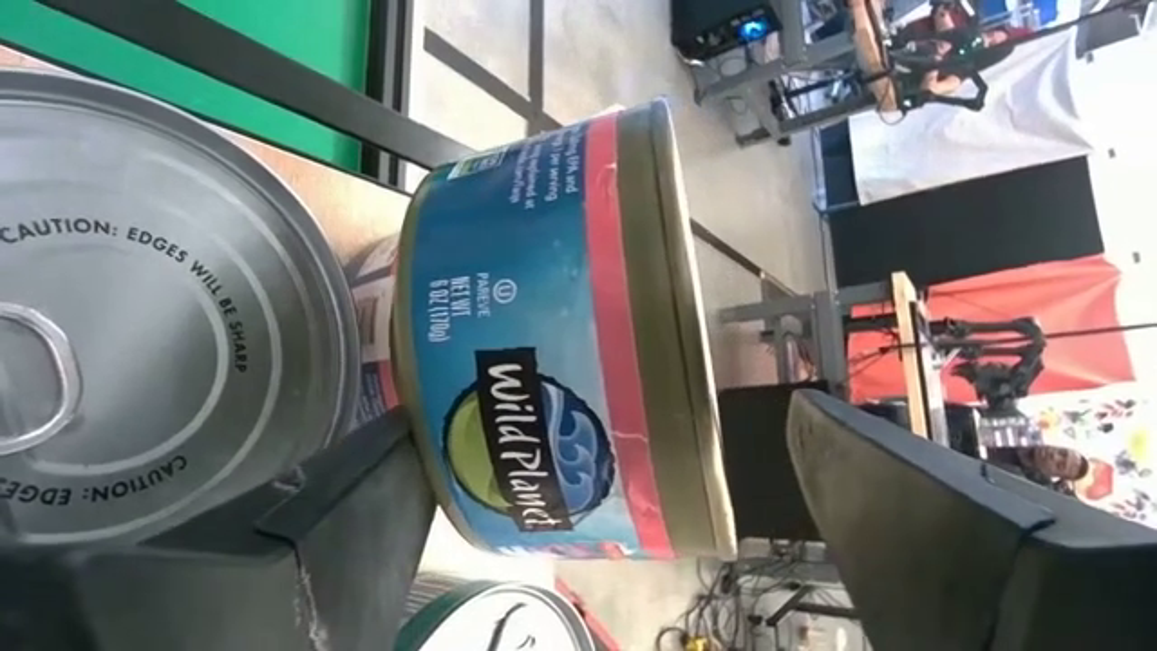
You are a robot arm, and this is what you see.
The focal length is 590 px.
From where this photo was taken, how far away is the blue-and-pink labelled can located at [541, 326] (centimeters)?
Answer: 8.4 cm
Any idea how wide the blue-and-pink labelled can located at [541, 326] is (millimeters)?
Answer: 47 mm
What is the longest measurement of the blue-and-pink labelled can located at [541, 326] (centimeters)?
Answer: 6.9 cm
